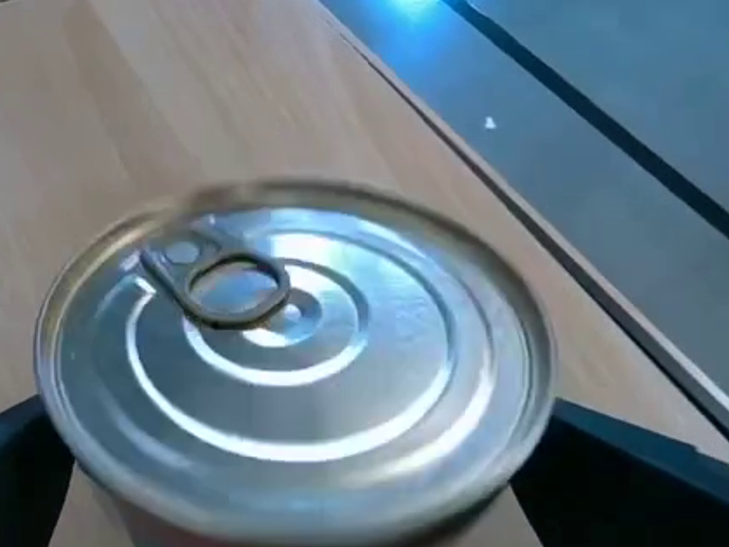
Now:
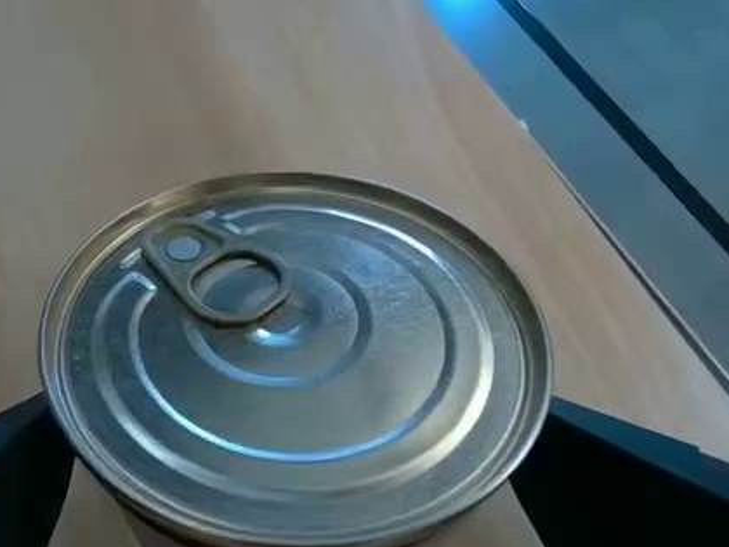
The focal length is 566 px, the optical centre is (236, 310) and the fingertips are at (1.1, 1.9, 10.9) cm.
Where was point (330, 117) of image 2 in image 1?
[254, 148]
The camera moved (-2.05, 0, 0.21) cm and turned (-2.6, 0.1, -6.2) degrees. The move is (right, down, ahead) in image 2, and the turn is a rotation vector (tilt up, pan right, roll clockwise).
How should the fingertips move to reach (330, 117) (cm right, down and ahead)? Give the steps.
Match in image 1: (254, 148)
Lens distortion: small
Without the rotation = (254, 148) rotated by (2.6, -0.1, 6.2) degrees = (272, 123)
Shift in x = 272 - 330 = -58 px
Pixels from centre = 272 - 236 = 36 px
Depth = (focal length · move right - pixels from centre · move ahead) / shift = (566 · (-2.05) - 36 · 0.21) / (-58) = (-1160.3 - 7.56) / (-58) = -1167.86 / (-58) = 20.1 cm
Right of the camera = (x - centre x) · depth / focal length = (330 - 236) · 20.1 / 566 = 3.3 cm
Down from the camera = (y - centre y) · depth / focal length = (117 - 310) · 20.1 / 566 = -6.9 cm
From the fingertips = (right, down, depth) - fingertips = (3.3, -6.9, 20.1) - (1.1, 1.9, 10.9) = (2.2, -8.8, 9.2) cm
Between the fingers? no
